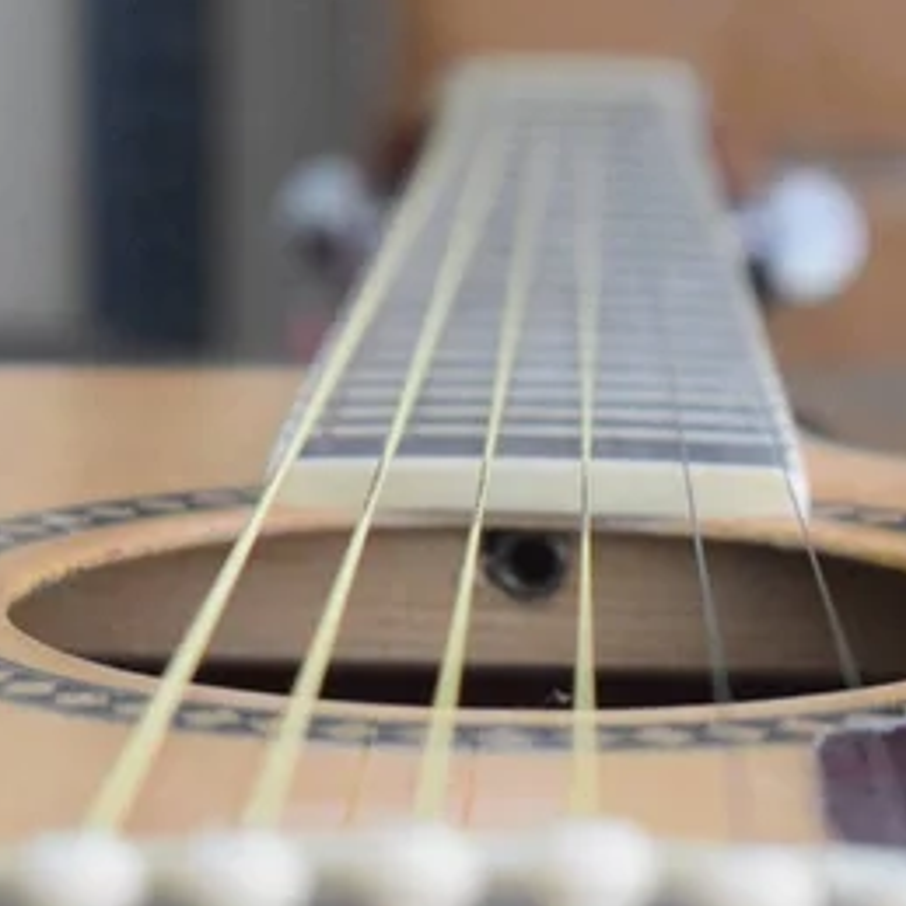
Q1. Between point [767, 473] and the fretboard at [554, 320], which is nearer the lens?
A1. Point [767, 473] is nearer the lens.

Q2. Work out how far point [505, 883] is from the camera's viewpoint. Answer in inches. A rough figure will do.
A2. Estimated at 10 in.

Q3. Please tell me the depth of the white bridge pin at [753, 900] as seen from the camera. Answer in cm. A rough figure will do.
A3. 24 cm, roughly.

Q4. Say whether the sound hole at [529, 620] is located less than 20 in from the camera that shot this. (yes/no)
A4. yes

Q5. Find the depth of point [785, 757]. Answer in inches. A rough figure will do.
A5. Somewhere near 11 in.

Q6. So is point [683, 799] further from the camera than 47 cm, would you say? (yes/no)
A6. no

